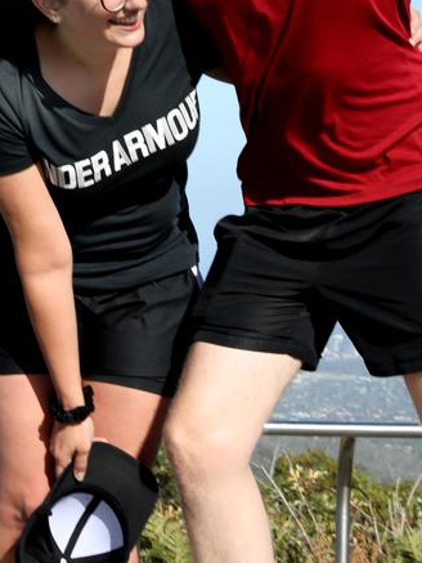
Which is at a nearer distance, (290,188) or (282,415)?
(290,188)

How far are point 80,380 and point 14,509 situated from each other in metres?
0.38

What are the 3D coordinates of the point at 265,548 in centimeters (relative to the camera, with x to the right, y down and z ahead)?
(12, 58, 350)

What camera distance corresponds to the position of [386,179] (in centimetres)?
345

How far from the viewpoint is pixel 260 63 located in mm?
3404

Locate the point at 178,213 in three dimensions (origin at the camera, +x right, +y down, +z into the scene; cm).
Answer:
(-8, -17, 394)

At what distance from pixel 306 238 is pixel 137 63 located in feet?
2.05

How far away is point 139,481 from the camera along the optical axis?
3.85 m

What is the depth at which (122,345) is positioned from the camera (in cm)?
377

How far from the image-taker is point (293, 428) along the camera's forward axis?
602 cm

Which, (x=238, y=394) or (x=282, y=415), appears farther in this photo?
(x=282, y=415)

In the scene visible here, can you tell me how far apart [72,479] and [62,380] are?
0.25 m

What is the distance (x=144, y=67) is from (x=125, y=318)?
1.97 ft

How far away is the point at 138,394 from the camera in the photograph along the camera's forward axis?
3794 mm

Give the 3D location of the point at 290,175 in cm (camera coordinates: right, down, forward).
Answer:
(17, -23, 348)

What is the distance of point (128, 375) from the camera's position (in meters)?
3.78

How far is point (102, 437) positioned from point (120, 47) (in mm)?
944

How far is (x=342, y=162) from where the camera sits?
344cm

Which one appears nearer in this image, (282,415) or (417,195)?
(417,195)

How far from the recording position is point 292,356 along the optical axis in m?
3.49

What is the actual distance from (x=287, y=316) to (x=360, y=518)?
17.3 ft
